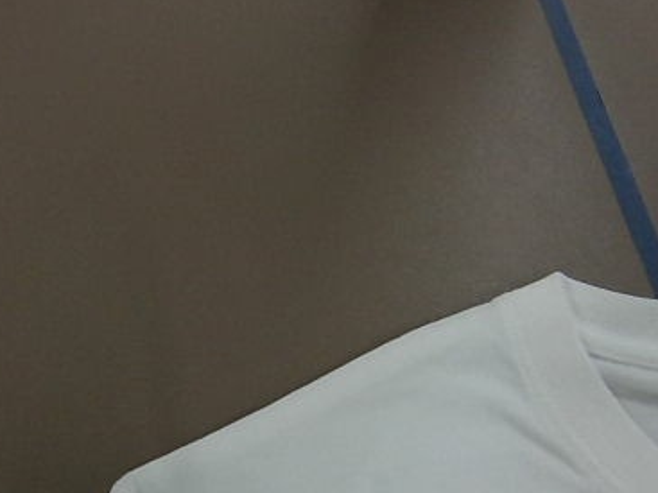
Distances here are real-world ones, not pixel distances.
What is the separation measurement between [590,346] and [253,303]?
123 millimetres

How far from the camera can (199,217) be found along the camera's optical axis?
1.080 feet

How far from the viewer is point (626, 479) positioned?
291 mm

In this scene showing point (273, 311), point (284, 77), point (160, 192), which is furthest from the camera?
point (284, 77)

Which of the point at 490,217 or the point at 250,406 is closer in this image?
the point at 250,406

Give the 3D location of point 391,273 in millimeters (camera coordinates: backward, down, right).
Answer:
(-323, 10, 24)

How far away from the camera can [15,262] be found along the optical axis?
0.316 m

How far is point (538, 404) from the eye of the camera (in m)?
0.301

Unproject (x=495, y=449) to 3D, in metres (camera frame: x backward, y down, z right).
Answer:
(-0.293, 0.070, 0.057)

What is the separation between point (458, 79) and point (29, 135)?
0.183 m

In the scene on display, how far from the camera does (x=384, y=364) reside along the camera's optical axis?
30.5 cm

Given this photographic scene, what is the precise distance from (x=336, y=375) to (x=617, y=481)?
3.94 inches

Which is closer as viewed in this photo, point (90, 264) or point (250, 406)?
point (250, 406)

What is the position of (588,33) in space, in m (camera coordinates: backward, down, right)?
(-0.380, -0.092, 0.111)

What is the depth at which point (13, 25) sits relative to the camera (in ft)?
1.209

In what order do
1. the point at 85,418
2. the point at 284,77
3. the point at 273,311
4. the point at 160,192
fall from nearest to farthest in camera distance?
the point at 85,418
the point at 273,311
the point at 160,192
the point at 284,77

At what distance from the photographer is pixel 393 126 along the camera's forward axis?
353 mm

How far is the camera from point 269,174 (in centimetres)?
34.0

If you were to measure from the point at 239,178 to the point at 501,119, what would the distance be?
111 mm

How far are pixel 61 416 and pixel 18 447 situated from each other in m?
0.018

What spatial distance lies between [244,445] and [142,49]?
18.3 cm

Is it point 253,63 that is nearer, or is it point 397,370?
point 397,370

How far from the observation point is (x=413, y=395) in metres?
0.300
